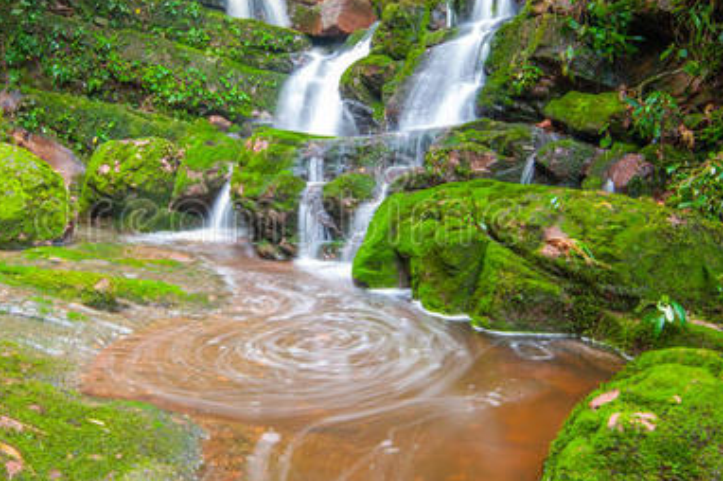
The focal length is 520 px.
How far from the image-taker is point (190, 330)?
3.97 m

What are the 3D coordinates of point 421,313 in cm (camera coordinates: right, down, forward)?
(52, 67, 523)

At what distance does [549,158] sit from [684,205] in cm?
290

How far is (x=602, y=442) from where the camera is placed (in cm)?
230

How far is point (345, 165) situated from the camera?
817 centimetres

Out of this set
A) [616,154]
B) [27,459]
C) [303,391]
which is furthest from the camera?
[616,154]

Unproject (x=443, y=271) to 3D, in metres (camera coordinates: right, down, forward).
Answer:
(0.76, 0.28, 5.37)

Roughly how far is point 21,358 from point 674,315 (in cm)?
392

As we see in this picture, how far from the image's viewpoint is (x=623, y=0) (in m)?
6.98

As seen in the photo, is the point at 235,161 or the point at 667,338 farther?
the point at 235,161

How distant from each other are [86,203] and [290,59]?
301 inches

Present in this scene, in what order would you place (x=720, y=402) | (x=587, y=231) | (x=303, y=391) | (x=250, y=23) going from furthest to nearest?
(x=250, y=23) → (x=587, y=231) → (x=303, y=391) → (x=720, y=402)

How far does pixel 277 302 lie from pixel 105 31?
9.62 meters

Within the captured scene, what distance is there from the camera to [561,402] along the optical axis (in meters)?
3.51

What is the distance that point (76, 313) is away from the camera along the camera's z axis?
11.8ft

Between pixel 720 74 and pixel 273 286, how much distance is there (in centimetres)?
537

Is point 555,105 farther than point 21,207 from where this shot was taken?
Yes

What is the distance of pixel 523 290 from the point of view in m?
4.86

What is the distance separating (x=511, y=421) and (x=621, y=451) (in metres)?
1.01

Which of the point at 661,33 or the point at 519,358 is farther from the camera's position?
the point at 661,33

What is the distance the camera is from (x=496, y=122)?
8.43 metres

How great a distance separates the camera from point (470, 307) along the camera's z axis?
5.12m

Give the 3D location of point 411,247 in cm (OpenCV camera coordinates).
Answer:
(48, 5, 573)
